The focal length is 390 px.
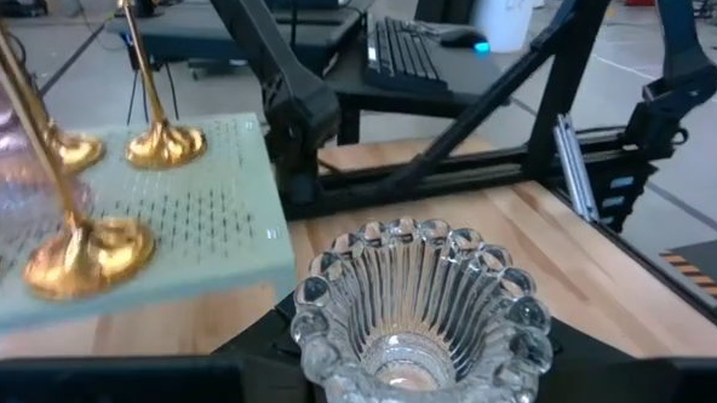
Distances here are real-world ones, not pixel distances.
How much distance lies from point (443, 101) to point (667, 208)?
6.246 feet

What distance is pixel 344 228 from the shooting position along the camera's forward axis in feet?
1.618

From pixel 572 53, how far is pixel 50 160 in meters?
0.553

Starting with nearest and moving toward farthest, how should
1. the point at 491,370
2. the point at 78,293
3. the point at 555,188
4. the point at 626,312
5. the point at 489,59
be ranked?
the point at 491,370 → the point at 78,293 → the point at 626,312 → the point at 555,188 → the point at 489,59

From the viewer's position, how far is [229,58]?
81.1 cm

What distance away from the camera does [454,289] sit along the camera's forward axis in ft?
0.298

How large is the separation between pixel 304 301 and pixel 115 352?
0.364 metres

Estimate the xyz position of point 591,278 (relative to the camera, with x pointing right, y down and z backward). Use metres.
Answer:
(0.267, 0.089, -0.444)

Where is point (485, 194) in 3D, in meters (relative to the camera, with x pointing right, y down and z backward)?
(0.186, -0.011, -0.576)

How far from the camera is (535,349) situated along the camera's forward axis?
60 mm

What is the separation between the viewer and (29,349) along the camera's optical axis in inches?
13.69

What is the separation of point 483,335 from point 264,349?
0.139 ft

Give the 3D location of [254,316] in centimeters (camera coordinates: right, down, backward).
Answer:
(-10.3, 11.5, -38.8)

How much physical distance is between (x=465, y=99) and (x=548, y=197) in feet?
0.753

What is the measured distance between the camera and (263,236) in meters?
0.251

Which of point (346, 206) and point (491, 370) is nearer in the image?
point (491, 370)

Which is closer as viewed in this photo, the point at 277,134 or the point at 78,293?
the point at 78,293

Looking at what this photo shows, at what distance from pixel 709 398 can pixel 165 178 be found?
0.326 metres

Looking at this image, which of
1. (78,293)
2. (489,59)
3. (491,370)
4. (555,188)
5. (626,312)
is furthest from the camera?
(489,59)

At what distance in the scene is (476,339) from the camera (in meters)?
0.080

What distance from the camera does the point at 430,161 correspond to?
535 mm

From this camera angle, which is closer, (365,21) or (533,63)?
(533,63)

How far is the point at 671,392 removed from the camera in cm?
3.7
